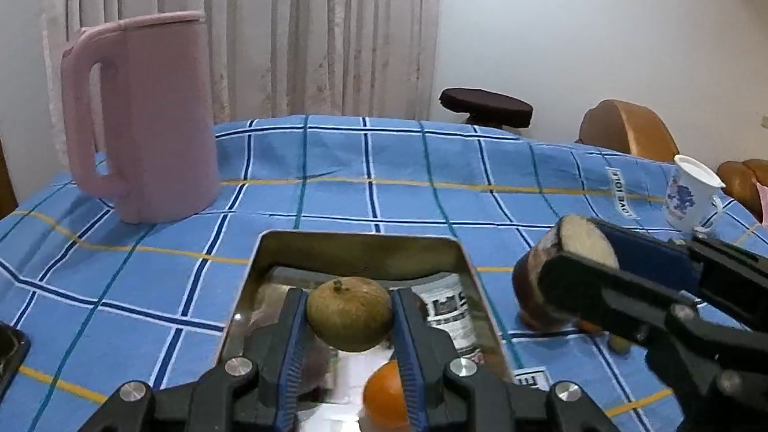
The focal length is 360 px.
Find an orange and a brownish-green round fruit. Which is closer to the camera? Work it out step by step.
Orange: pixel (382, 395), depth ≈ 15.9 cm
Brownish-green round fruit: pixel (350, 314), depth ≈ 10.5 cm
Comparison: 10.5 < 15.9
Answer: brownish-green round fruit
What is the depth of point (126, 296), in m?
0.238
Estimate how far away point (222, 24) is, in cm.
102.1
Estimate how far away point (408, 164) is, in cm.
44.4
